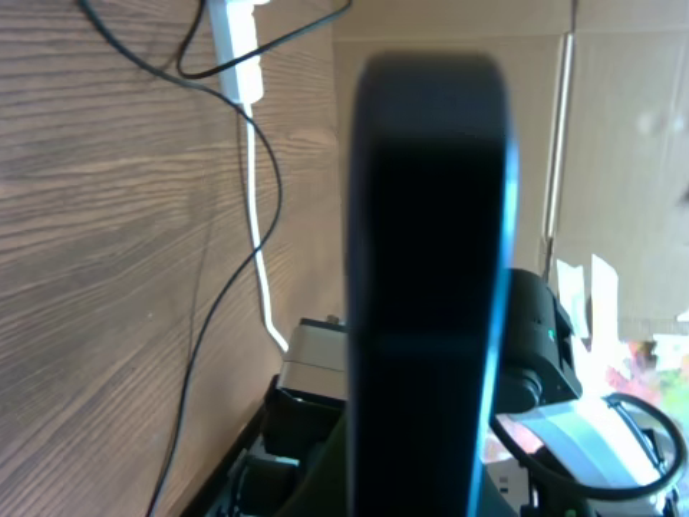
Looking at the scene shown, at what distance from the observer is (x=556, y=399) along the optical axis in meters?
0.287

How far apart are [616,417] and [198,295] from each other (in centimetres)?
41.9

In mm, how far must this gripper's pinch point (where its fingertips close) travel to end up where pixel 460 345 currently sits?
50

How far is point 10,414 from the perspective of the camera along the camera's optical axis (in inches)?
12.69

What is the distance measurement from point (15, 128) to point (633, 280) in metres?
0.997

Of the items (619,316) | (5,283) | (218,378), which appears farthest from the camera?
(619,316)

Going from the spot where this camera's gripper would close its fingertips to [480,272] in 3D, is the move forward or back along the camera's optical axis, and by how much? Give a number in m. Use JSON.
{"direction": "back", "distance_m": 0.047}

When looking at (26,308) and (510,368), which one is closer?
(510,368)

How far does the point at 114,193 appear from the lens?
39.8 centimetres

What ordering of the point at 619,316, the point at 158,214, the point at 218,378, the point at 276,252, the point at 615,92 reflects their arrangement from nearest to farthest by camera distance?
the point at 158,214, the point at 218,378, the point at 276,252, the point at 615,92, the point at 619,316

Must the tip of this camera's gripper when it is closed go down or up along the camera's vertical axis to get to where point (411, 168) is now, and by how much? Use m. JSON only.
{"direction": "up", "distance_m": 0.042}

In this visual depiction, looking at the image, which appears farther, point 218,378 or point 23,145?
point 218,378

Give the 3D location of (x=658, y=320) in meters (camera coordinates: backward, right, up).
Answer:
(-0.910, 0.652, -0.130)

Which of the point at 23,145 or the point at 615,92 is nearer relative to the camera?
the point at 23,145

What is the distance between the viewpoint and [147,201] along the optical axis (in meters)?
0.435

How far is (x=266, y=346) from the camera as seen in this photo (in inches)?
27.11

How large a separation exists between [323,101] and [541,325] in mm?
712

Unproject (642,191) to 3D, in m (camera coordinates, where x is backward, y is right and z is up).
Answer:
(-0.843, 0.571, 0.128)

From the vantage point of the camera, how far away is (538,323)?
0.268 meters

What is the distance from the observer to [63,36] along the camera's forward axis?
0.347m

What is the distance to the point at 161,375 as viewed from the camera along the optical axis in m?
0.466

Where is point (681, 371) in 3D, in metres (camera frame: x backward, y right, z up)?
(-0.929, 0.719, -0.241)

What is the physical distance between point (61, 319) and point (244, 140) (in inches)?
12.76

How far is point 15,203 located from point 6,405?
0.429 ft

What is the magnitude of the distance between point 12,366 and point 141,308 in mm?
122

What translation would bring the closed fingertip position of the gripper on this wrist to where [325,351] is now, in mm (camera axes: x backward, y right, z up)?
(-78, -14, 0)

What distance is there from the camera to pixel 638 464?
1.151 feet
